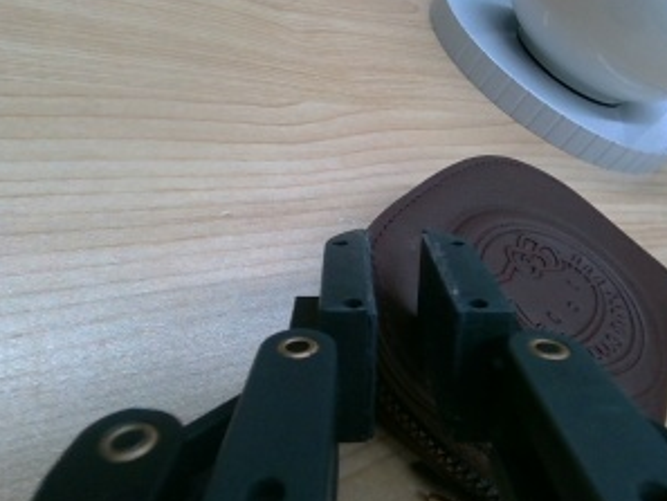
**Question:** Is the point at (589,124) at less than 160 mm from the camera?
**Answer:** No

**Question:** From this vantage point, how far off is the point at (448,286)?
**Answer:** 81 mm

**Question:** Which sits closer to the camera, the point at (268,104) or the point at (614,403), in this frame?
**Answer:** The point at (614,403)

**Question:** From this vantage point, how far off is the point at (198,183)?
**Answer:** 142 mm

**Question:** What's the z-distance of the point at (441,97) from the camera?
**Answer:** 225 mm

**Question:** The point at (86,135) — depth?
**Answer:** 137 mm

